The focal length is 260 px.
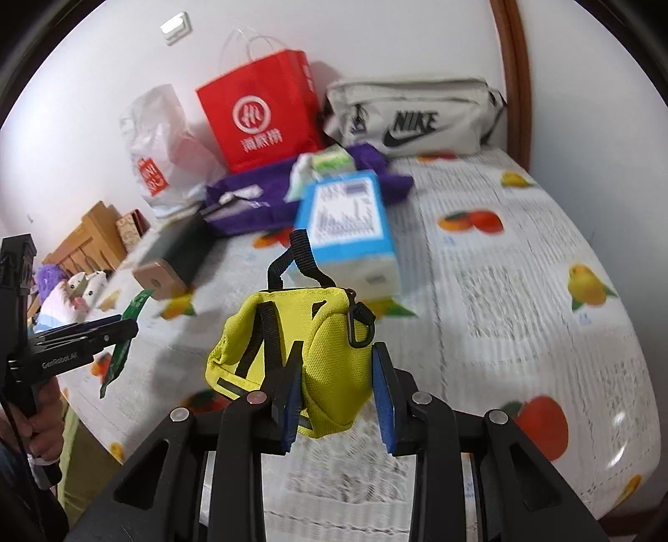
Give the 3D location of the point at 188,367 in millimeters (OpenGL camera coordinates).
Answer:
(-154, -85, -221)

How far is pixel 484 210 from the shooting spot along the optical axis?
290mm

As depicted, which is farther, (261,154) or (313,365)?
(261,154)

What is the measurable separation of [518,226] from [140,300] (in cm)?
42.9

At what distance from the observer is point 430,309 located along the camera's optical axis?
0.210 metres

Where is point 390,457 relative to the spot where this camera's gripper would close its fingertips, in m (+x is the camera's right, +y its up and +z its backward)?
(0.032, -0.076, -0.006)

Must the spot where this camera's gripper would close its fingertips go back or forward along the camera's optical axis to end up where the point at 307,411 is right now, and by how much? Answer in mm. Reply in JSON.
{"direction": "back", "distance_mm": 30}

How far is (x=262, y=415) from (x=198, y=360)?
19.6 cm

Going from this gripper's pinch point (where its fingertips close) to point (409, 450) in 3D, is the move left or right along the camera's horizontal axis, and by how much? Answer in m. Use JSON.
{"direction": "right", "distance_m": 0.020}

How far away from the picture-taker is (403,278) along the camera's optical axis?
0.242 metres

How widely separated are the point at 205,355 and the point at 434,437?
236 millimetres

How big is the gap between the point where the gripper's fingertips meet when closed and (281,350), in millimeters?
35

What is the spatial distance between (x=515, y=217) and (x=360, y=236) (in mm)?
224

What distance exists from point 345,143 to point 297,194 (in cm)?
19.3

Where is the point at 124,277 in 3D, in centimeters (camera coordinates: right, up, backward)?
(-45.6, 1.2, -40.5)

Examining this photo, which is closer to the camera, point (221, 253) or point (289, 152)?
point (221, 253)

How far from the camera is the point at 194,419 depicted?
6.4cm

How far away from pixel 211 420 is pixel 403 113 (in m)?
0.511

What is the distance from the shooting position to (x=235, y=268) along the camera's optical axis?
0.317 meters

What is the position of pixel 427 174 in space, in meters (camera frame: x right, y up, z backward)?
(0.148, 0.183, -0.387)

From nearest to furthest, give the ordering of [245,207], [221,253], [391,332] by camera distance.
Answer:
[391,332] → [221,253] → [245,207]

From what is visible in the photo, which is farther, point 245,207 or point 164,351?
point 245,207

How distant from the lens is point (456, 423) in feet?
0.203

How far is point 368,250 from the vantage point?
19.5cm

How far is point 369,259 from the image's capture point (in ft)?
0.640

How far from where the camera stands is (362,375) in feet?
0.363

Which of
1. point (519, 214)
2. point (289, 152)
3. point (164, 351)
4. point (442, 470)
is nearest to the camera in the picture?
point (442, 470)
